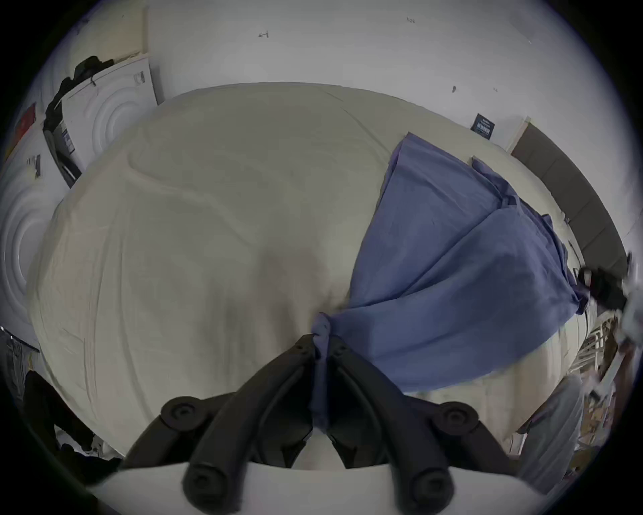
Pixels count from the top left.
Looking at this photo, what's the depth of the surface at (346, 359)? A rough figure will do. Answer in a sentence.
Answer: The surface at (346, 359) appears at a camera distance of 80 mm.
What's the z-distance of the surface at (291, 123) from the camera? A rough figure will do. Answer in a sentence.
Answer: From the viewpoint of this photo, the surface at (291, 123) is 269 mm away.
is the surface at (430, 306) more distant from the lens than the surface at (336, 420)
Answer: yes
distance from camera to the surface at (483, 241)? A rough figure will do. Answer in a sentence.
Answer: The estimated depth of the surface at (483, 241) from the camera is 173 mm.
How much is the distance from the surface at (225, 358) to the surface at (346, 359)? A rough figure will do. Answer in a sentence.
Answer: The segment joining the surface at (225, 358) and the surface at (346, 359) has a length of 77 mm.
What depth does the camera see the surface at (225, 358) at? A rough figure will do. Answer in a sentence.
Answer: From the viewpoint of this photo, the surface at (225, 358) is 100 mm away.
